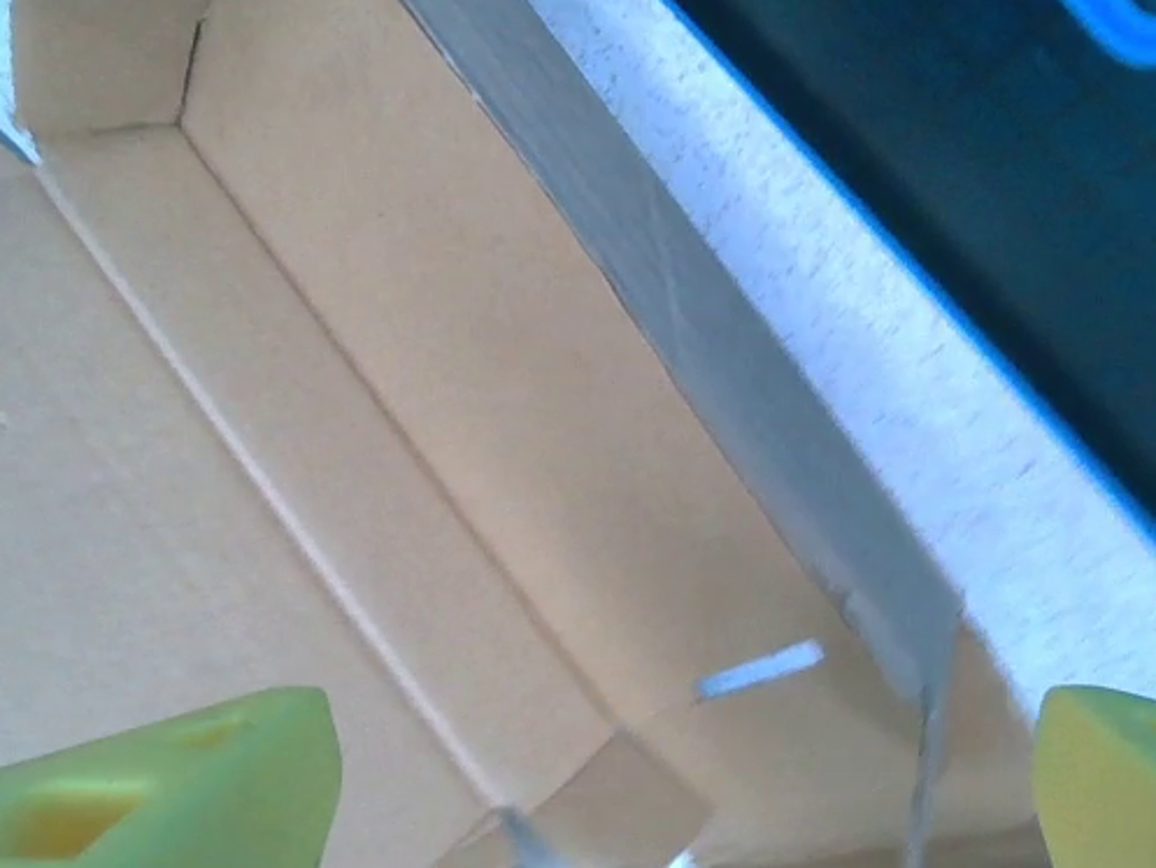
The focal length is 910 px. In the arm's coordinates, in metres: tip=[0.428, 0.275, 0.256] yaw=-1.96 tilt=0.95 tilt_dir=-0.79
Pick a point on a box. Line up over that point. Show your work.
Box: at (345, 378)
Spot straight below the gripper: (325, 753)
Gap right in the image: about -0.009 m, ignoring height (the point only appears right of the landing spot because of the viewpoint)
Gap up in the image: about 0.128 m
Image right, in the arm's axes = (cos(yaw), sin(yaw)) = (cos(-1.96), sin(-1.96)) = (-0.379, -0.925)
Image up, in the arm's axes = (-sin(yaw), cos(yaw)) = (0.925, -0.379)
Move = gap right * image right + gap up * image up = -0.009 * (-0.379, -0.925) + 0.128 * (0.925, -0.379) = (0.122, -0.040) m
New position = tip + move = (0.428, 0.275) + (0.122, -0.040) = (0.550, 0.235) m
Length of the move = sqrt(0.122^2 + (-0.040)^2) = 0.128 m
Lined up to begin with (within 0.02 m)? 0.128 >= 0.02, so no
